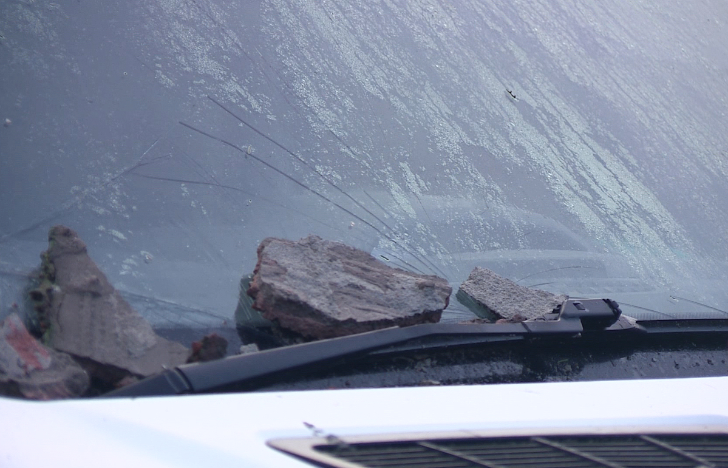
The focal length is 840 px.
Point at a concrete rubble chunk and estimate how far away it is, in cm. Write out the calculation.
Location: (339, 289)
Edge pixels: (253, 277), (447, 304)
Apparent span = sqrt((447 - 253)^2 + (304 - 277)^2) = 196 px
Actual span: about 17.0 cm
Depth = focal length * actual span / apparent span = 840 * 17.0 / 196 = 72.9 cm
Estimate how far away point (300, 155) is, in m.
0.805
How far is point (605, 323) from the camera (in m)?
0.753
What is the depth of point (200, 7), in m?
0.873
